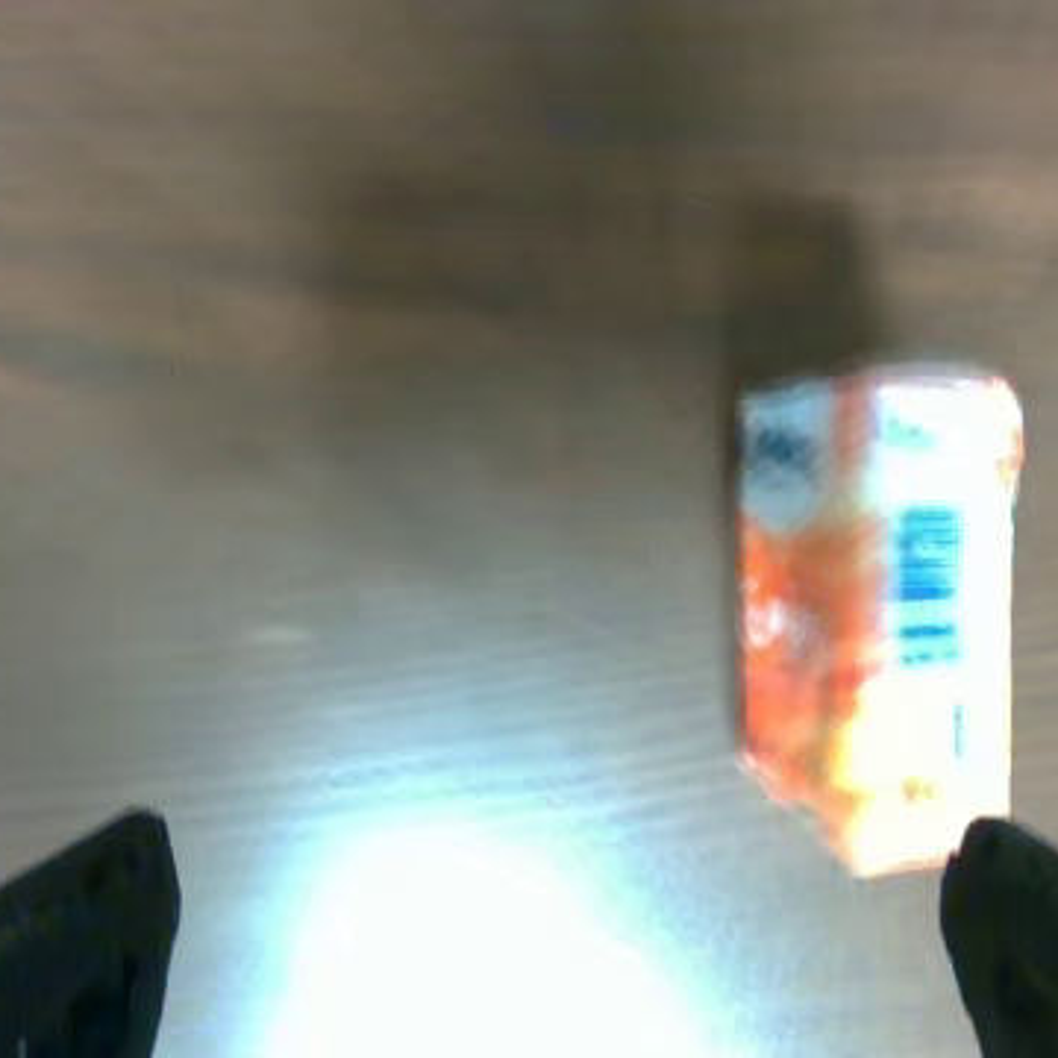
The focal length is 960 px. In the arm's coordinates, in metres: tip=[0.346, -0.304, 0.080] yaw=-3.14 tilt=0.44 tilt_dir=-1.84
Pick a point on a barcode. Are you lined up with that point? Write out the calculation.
Barcode: at (930, 530)
Where the gripper would land: (492, 699)
Gap right in the image ≈ 0.054 m
Gap up in the image ≈ 0.034 m
Image right, in the arm's axes = (cos(yaw), sin(yaw)) = (cos(-3.14), sin(-3.14)) = (-1.000, -0.002)
Image up, in the arm's axes = (-sin(yaw), cos(yaw)) = (0.002, -1.000)
Move = gap right × image right + gap up × image up = 0.054 × (-1.000, -0.002) + 0.034 × (0.002, -1.000) = (-0.054, -0.034) m
Target = tip + move = (0.346, -0.304) + (-0.054, -0.034) = (0.292, -0.338) m
Length of the move = √((-0.054)² + (-0.034)²) = 0.064 m
Lined up (within 0.02 m)? 0.064 ≥ 0.02, so no
